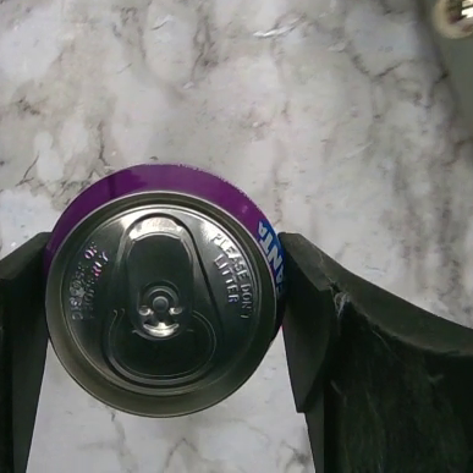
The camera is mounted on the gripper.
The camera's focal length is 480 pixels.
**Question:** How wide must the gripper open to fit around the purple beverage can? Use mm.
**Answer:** My estimate is 58 mm.

